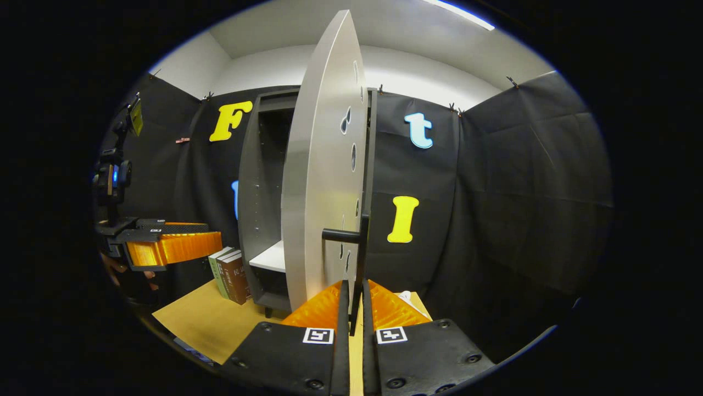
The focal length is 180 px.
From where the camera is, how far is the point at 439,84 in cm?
97.4

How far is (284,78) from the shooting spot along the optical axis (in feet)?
2.701

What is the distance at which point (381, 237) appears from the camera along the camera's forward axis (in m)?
0.968

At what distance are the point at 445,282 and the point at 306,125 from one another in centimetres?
123.7

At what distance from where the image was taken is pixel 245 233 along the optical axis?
486 millimetres

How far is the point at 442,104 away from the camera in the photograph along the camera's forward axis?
984mm

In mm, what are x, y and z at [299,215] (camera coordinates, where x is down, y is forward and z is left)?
(9, 106, 33)

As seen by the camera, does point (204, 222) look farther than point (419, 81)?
No

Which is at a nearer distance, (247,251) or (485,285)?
(247,251)

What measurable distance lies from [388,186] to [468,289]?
2.813 ft

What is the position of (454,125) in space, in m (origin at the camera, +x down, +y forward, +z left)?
(-0.617, 0.967, -0.716)

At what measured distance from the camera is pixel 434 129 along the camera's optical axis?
3.142ft

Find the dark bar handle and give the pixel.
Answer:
(360,258)

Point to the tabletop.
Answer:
[202,321]

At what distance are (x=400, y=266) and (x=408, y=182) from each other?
1.926ft

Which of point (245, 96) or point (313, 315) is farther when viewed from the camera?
point (245, 96)

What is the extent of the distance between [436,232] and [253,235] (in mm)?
999

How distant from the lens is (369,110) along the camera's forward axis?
41.6 cm

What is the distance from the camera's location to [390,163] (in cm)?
93.8
